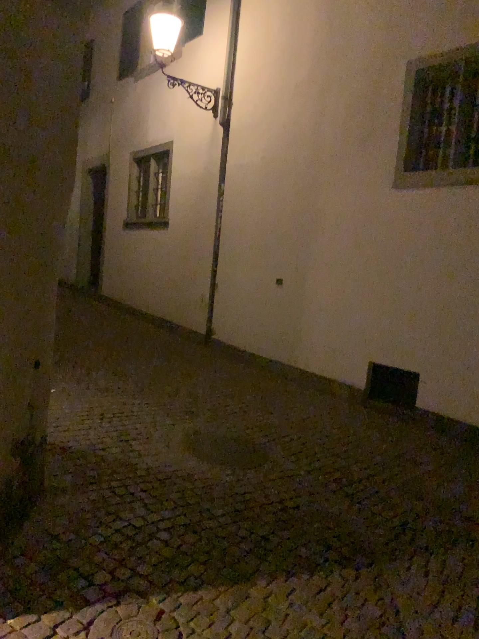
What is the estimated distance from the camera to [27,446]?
3.03 m

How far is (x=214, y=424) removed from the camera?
16.1 ft

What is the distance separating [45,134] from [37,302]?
2.92 feet

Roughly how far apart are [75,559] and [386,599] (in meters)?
1.58

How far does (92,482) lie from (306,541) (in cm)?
143

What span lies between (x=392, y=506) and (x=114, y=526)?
6.15 ft

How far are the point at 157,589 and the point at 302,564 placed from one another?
817 mm

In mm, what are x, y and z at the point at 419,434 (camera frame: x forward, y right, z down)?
(4945, 1680, 1133)

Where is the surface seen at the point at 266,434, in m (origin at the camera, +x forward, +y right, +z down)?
(4.82, 0.26, 1.10)

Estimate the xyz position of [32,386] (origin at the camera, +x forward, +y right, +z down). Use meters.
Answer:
(2.98, -1.16, 0.42)

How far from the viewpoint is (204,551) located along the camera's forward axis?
9.41ft

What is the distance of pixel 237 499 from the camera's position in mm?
3525

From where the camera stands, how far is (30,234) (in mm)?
2797

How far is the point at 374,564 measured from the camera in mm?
2975

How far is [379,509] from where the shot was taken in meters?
3.62

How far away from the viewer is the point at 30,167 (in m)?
2.73

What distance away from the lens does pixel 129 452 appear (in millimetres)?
4059
